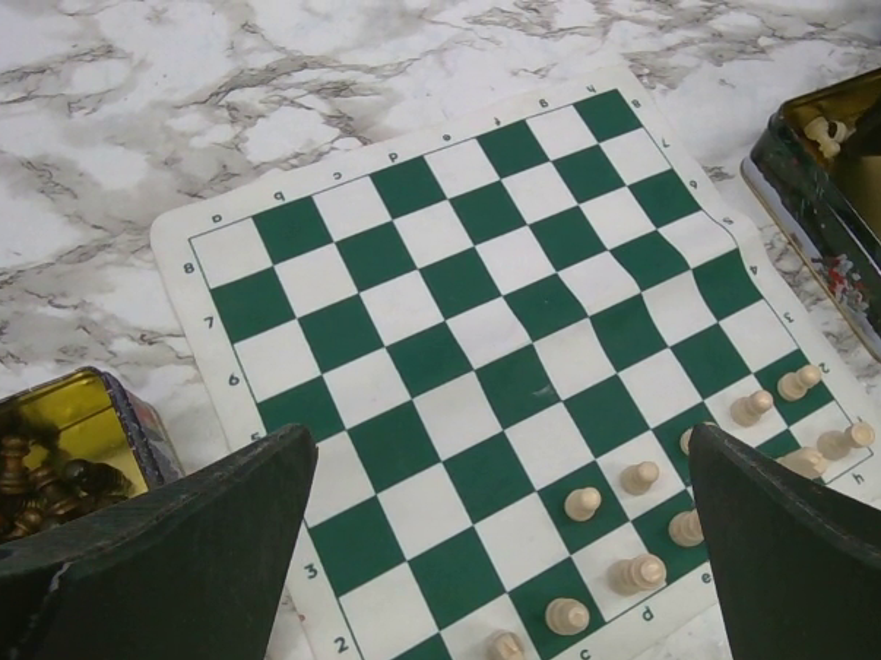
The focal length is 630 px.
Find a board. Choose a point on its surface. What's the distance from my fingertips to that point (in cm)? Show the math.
Where the fingertips would meet: pixel (499, 438), depth ≈ 14.9 cm
Board: pixel (487, 295), depth ≈ 37.2 cm
Forward = object depth - fingertip depth = 37.2 - 14.9 = 22.3 cm
Right of the fingertips ≈ -1.8 cm
Down from the fingertips ≈ -5.5 cm
Straight-line distance = √(forward² + right² + down²) = √(22.3² + (-1.8)² + (-5.5)²) = 23.0 cm
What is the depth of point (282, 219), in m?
0.375
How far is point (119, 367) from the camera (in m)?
0.332
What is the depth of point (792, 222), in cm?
40.5
